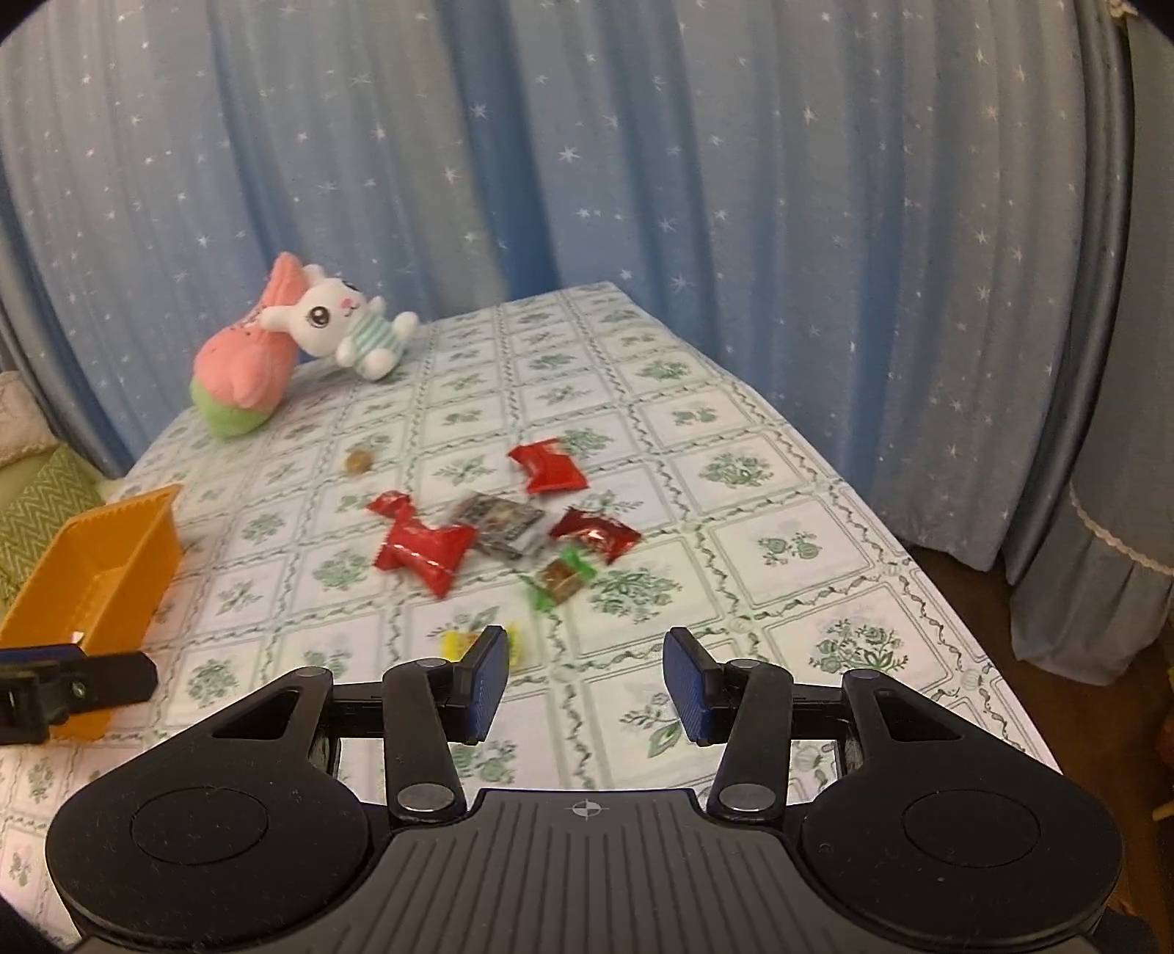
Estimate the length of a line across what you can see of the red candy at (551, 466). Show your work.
Real size ≈ 3.6 cm
Opposite edges: (530, 478), (570, 457)
Apparent size = sqrt((570 - 530)^2 + (478 - 457)^2) = 45 px
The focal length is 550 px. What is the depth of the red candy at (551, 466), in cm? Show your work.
Distance from the camera = focal length * real size / apparent size = 550 * 3.6 / 45 = 44.0 cm
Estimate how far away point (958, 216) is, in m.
0.752
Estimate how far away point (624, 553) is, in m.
0.356
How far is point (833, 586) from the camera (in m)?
0.300
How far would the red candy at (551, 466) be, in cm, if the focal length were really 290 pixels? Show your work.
Distance from the camera = focal length * real size / apparent size = 290 * 3.6 / 45 = 23.2 cm
